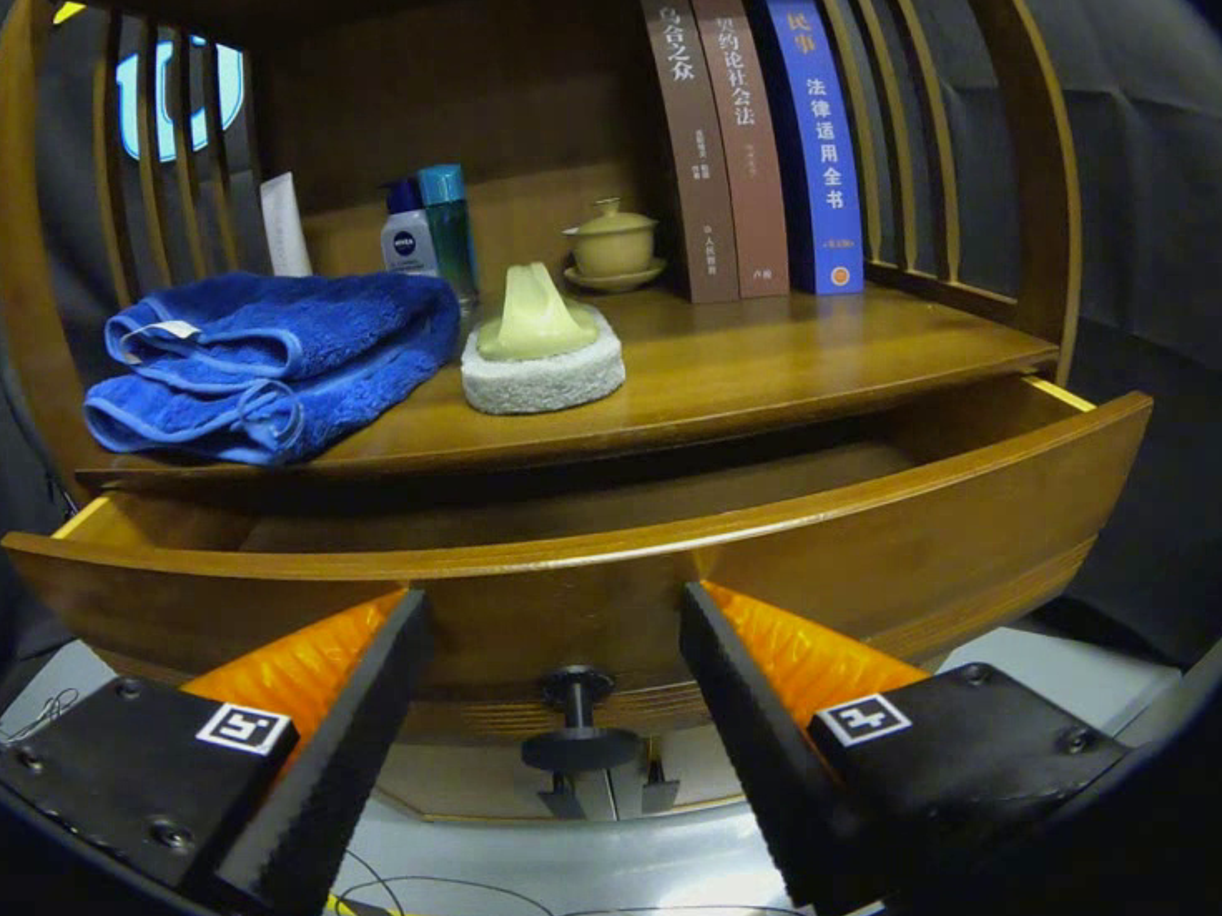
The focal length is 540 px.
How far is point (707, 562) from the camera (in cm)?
12.6
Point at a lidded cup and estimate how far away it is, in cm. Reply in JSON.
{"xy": [614, 245], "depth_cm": 41.1}
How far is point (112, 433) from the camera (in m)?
0.222
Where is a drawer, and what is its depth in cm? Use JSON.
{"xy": [873, 556], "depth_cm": 12.7}
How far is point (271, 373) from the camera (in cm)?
21.7
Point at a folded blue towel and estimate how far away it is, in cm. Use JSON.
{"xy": [266, 364], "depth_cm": 22.1}
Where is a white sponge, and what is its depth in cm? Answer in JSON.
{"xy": [542, 374], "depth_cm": 21.8}
